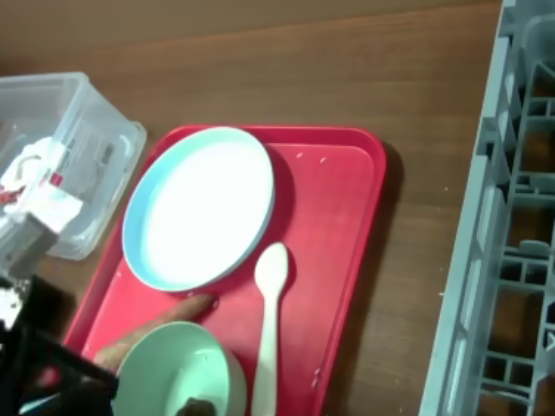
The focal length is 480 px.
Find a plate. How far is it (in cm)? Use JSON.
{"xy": [201, 204], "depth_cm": 51.1}
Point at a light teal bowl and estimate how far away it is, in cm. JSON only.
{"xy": [177, 366], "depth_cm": 42.9}
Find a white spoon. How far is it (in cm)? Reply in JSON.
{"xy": [273, 260], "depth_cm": 44.1}
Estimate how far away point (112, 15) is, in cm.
66.5
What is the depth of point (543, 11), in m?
0.37
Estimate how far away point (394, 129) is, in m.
0.46
